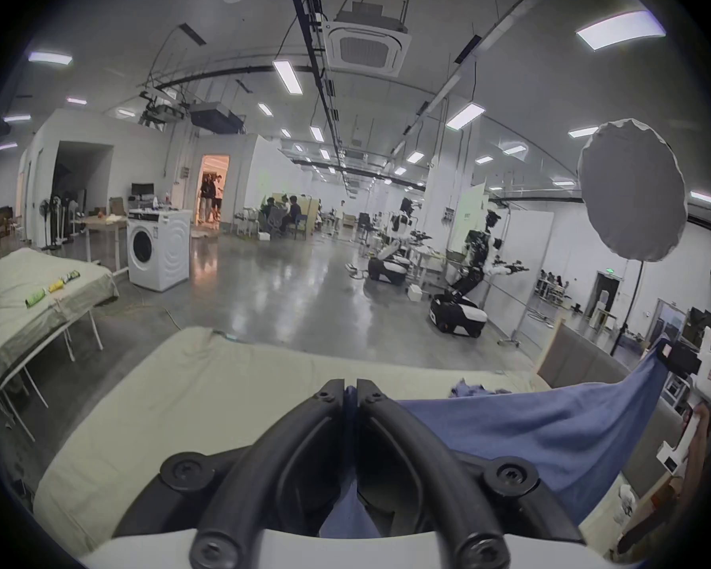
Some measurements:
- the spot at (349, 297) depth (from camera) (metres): 3.12
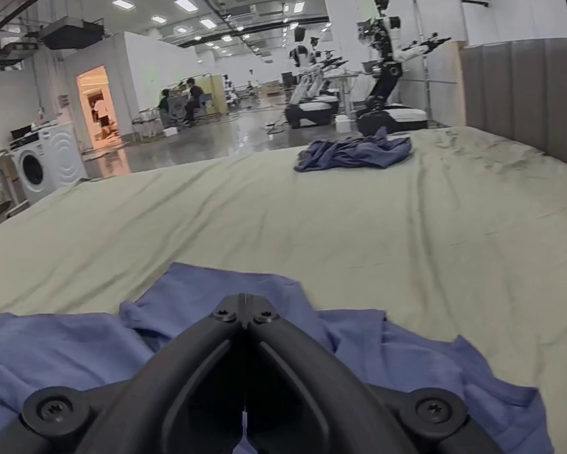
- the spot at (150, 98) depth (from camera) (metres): 6.36
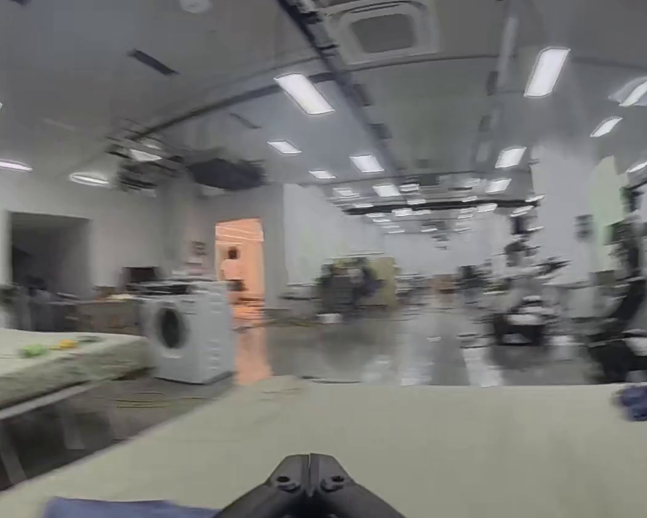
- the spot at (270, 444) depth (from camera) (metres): 0.68
